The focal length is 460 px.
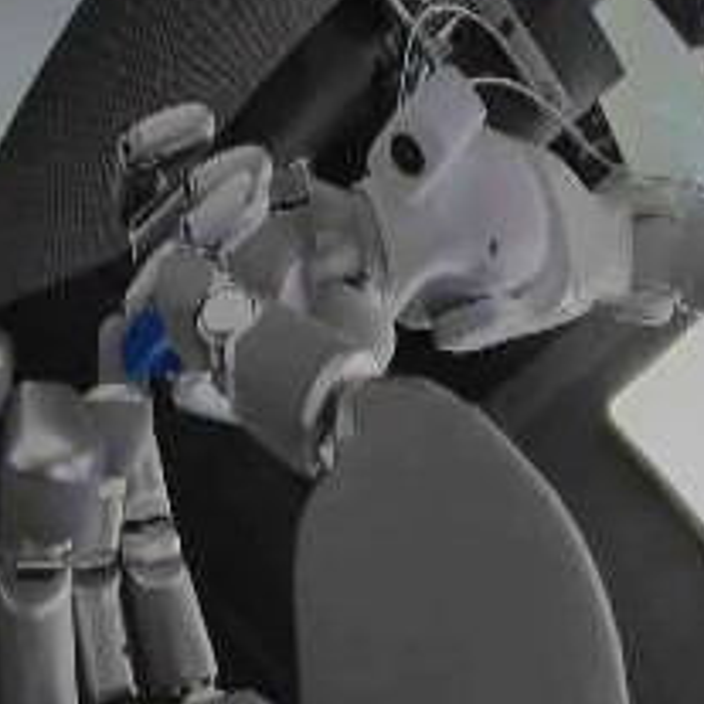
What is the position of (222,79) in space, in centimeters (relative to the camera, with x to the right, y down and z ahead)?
(-13.2, -25.2, 47.8)

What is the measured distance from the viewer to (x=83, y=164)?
0.340 metres

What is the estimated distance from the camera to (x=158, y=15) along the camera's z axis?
0.275m

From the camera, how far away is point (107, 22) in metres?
0.232

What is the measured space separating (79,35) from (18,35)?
0.054 m

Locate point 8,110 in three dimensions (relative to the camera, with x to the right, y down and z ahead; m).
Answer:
(-0.187, -0.122, 0.201)

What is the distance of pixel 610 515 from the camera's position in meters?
1.863

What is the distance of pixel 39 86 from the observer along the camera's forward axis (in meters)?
0.214

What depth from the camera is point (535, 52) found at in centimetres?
106.2

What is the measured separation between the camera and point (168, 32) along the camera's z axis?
0.305m

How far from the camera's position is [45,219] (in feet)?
1.121

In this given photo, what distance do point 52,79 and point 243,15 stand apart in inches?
8.64

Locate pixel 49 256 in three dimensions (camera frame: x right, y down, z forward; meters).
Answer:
(-0.312, -0.092, 0.409)

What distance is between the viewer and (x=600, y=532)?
183.9cm
